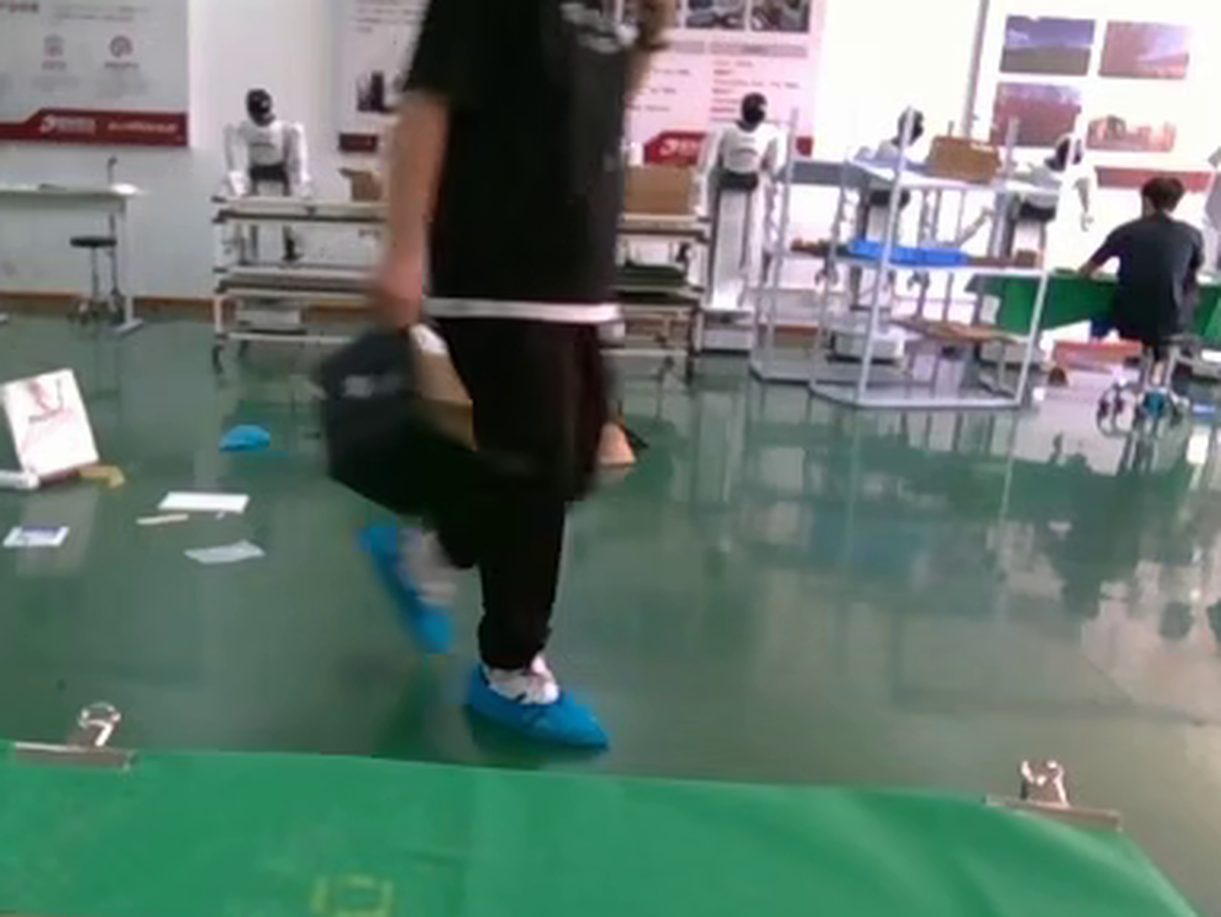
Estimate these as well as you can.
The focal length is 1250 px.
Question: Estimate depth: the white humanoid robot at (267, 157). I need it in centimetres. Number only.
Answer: 674

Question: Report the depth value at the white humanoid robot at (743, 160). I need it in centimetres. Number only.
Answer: 669

